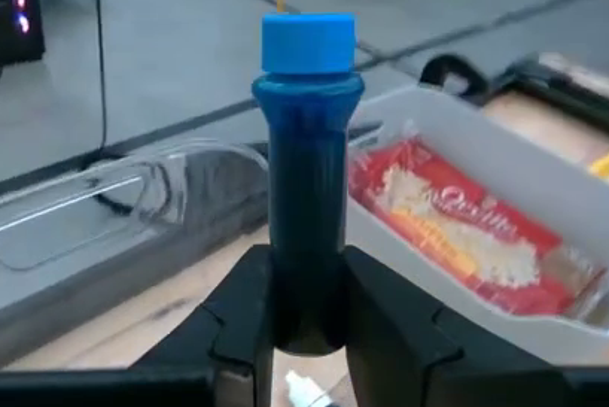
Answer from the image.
Can you tell how far the bright blue cap is from the camera? Use a full sentence.
Answer:
From the viewpoint of this photo, the bright blue cap is 8.1 cm away.
how long is the bright blue cap
Use a full sentence.
Answer:
The real-world length of the bright blue cap comes to approximately 1.6 cm.
